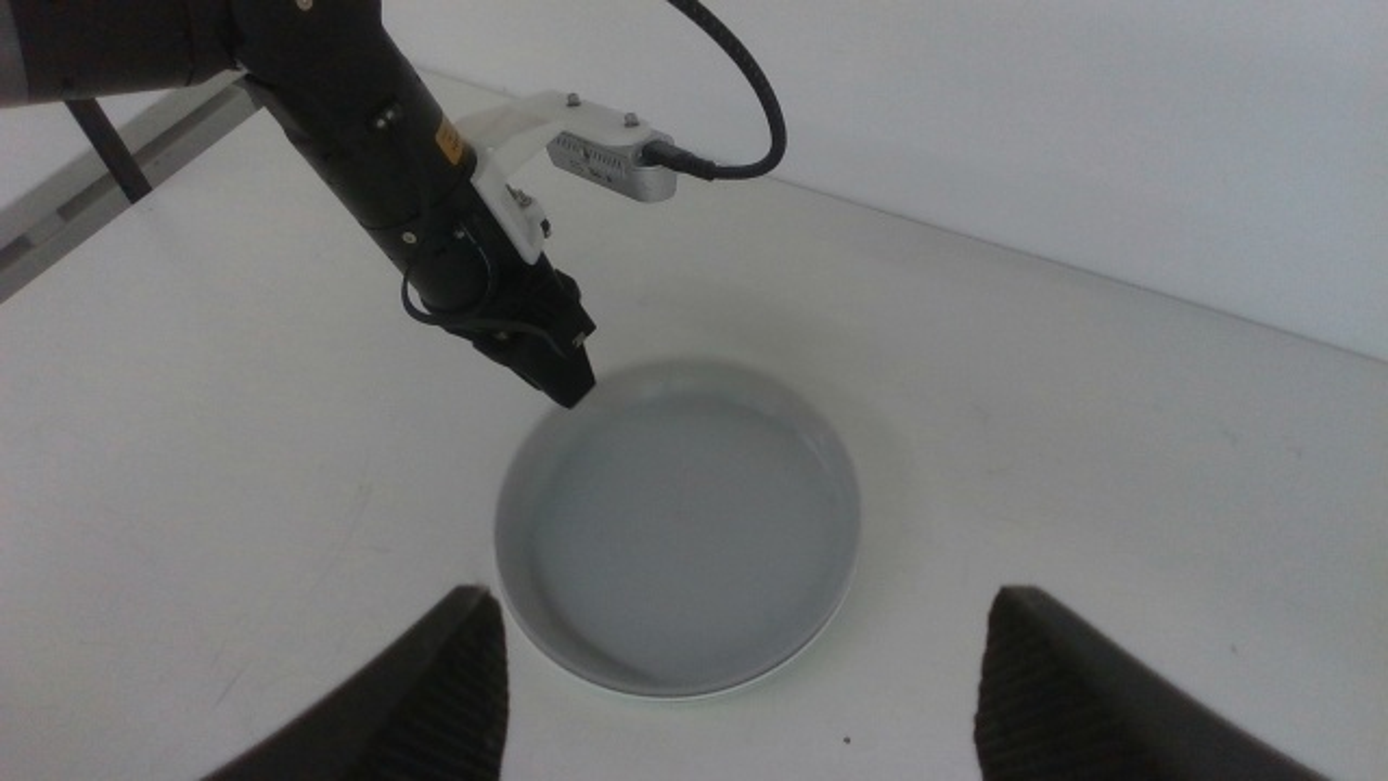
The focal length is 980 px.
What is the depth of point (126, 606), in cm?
51.5
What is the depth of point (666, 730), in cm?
45.6
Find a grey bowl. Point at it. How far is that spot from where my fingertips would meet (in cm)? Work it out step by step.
Where the fingertips would meet: pixel (748, 650), depth ≈ 11.9 cm
Grey bowl: pixel (684, 521), depth ≈ 51.7 cm
Forward = object depth - fingertip depth = 51.7 - 11.9 = 39.8 cm
Right of the fingertips ≈ -1.2 cm
Down from the fingertips ≈ 3.9 cm
Distance = sqrt(forward^2 + right^2 + down^2) = sqrt(39.8^2 + (-1.2)^2 + 3.9^2) = 40.0 cm
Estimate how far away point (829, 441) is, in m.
0.530
